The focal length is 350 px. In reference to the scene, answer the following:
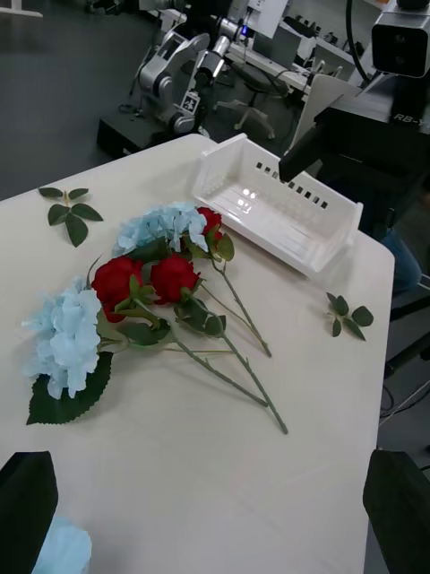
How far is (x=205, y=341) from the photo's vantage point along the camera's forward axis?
0.547 meters

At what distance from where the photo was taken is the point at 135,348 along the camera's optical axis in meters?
0.493

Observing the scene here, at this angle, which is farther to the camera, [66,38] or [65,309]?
[66,38]

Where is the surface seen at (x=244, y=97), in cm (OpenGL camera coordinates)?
(35.6, 217.0, -398.8)

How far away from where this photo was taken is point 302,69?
110.85 inches

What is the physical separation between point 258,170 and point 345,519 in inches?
30.86

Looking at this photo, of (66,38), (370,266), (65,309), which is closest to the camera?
(65,309)

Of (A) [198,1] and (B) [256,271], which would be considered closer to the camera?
(B) [256,271]

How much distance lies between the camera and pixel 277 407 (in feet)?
1.680

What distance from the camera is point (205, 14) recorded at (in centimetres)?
188.8

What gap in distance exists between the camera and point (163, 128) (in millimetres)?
2345

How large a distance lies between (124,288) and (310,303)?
0.394 meters

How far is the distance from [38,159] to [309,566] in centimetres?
227.0

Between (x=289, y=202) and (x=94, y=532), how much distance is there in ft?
2.698

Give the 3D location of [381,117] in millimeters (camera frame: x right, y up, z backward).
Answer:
(137, 138, -283)

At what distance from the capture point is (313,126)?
32.1 cm

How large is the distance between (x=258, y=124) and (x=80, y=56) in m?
1.867

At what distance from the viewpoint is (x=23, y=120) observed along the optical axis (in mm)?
2269

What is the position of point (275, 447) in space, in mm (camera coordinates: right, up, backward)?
(83, -213, -466)

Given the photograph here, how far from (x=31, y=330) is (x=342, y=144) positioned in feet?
1.381

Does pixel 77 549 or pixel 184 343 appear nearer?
pixel 77 549

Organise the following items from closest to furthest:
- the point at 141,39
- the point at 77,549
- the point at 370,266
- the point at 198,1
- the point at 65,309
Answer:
1. the point at 77,549
2. the point at 65,309
3. the point at 370,266
4. the point at 198,1
5. the point at 141,39

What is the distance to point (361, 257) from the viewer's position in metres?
0.937
